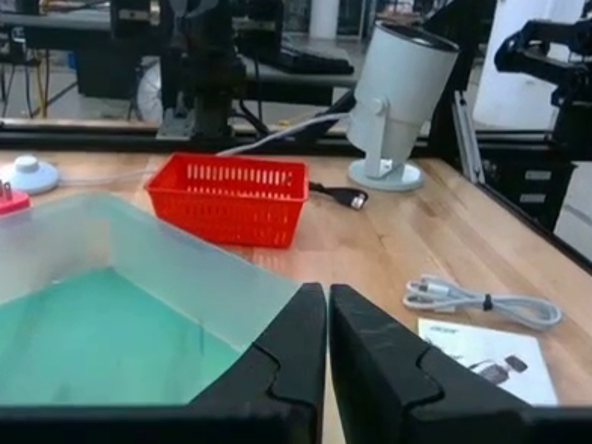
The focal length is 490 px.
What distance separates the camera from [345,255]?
1.584 feet

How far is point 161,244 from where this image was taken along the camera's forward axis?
0.376m

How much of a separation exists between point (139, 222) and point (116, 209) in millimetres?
32

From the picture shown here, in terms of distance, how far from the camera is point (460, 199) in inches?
24.63

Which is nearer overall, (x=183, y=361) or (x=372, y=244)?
(x=183, y=361)

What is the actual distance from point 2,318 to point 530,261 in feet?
1.574

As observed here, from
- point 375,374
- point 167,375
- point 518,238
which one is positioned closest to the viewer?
point 375,374

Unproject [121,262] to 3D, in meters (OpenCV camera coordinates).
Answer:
(-0.149, 0.035, 0.410)

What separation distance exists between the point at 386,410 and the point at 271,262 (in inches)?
15.64

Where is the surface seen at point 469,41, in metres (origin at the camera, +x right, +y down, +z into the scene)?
(0.251, -0.263, 0.711)

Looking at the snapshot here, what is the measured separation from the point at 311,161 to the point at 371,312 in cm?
62.8

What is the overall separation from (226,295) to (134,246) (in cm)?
10.4

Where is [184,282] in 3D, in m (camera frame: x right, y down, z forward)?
(-0.085, 0.045, 0.367)

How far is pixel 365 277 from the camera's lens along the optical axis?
1.479 feet

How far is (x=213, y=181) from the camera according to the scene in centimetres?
54.3

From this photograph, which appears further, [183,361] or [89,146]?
[89,146]

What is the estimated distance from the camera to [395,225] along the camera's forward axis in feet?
1.794

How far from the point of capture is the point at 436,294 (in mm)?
421

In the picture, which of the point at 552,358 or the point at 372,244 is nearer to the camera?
the point at 552,358

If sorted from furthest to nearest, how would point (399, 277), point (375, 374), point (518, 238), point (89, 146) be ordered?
point (89, 146) → point (518, 238) → point (399, 277) → point (375, 374)

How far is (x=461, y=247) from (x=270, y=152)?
31.9 cm

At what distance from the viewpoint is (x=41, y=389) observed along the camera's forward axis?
0.989 feet

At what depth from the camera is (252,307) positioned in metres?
0.332
